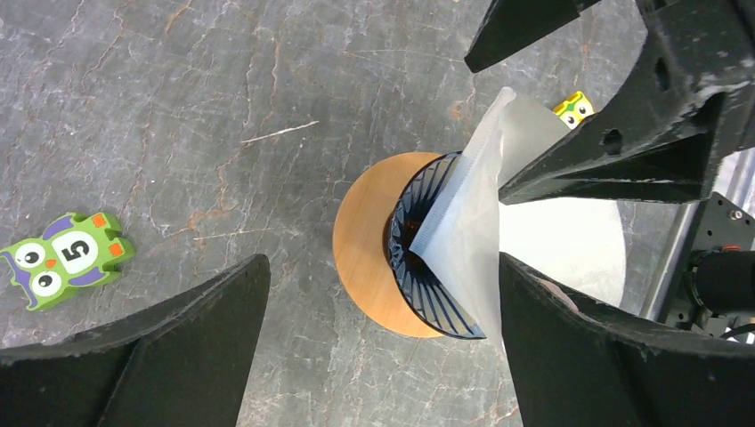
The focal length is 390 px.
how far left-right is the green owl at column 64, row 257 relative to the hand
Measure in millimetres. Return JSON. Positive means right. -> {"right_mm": -223}
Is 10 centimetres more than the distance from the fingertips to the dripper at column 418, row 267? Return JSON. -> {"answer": true}
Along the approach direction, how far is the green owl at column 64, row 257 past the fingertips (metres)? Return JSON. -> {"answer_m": 0.069}
